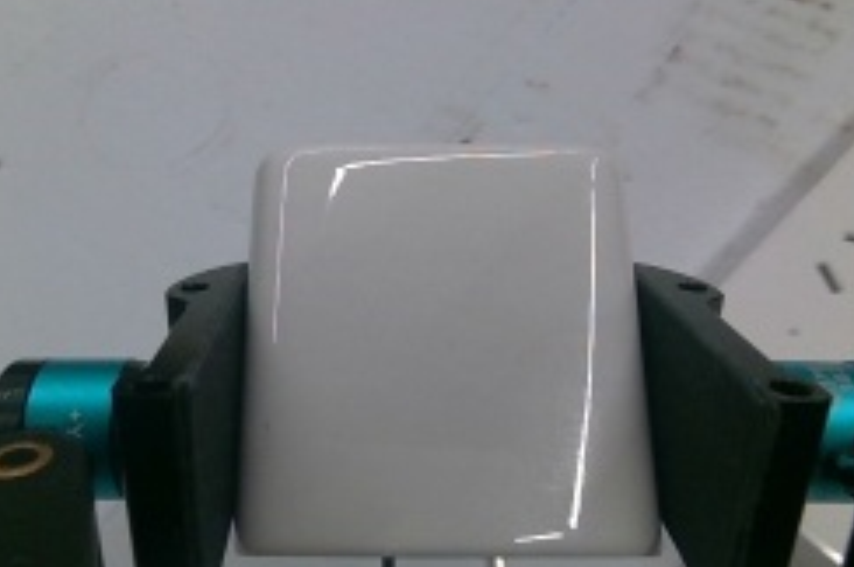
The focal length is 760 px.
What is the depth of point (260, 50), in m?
0.255
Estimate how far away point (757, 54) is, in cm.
23.8
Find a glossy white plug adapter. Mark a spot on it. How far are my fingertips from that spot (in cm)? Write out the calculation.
Where the fingertips would meet: at (432, 365), depth ≈ 11.4 cm
Glossy white plug adapter: at (446, 386), depth ≈ 7.8 cm
Ahead = object depth - fingertip depth = 7.8 - 11.4 = -3.6 cm
Right of the fingertips ≈ -0.2 cm
Down from the fingertips ≈ 0.0 cm
Distance = √(ahead² + right² + down²) = √((-3.6)² + (-0.2)² + 0.0²) = 3.6 cm
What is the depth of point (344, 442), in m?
0.077
